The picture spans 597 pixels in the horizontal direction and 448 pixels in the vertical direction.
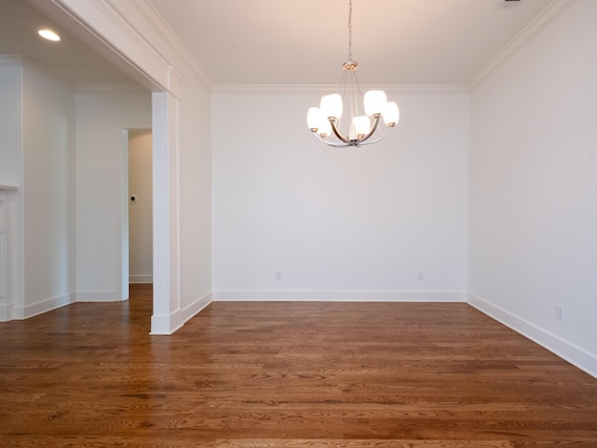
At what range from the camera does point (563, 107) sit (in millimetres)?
2575

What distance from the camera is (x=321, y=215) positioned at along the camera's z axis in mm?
4460

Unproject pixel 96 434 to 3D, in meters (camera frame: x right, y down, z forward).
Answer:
(-1.08, 1.13, 1.74)

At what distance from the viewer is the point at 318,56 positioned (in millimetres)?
3521

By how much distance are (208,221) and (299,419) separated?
121 inches

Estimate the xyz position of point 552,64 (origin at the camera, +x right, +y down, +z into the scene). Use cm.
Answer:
(224, -141, 271)

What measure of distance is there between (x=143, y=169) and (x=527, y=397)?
6213mm

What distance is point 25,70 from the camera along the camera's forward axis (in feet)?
12.3

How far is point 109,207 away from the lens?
450 cm

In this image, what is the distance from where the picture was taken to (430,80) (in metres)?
4.13

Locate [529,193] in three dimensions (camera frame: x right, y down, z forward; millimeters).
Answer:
(2266, -299, 3016)

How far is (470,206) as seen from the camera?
425 cm

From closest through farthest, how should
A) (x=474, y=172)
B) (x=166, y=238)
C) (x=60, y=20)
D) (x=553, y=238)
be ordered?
(x=60, y=20), (x=553, y=238), (x=166, y=238), (x=474, y=172)

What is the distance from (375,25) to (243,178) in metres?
2.47

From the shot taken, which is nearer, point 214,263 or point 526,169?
point 526,169

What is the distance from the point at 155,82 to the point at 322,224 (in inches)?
102

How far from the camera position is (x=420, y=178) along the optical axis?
14.4 feet

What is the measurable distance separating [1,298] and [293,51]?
426 centimetres

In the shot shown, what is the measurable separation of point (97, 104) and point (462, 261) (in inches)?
218

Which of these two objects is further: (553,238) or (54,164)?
(54,164)

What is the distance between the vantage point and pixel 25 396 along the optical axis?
6.95 ft

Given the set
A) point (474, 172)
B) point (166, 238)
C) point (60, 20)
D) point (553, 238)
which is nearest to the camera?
point (60, 20)

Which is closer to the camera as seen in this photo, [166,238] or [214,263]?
[166,238]
